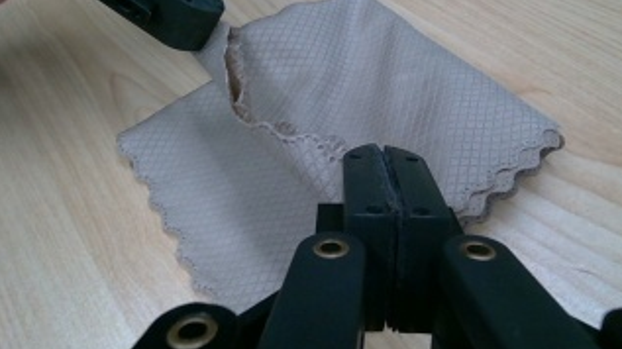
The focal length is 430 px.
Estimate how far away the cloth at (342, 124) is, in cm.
17.0
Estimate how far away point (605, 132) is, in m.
0.162
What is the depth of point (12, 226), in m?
0.168
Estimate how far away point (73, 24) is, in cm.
23.8
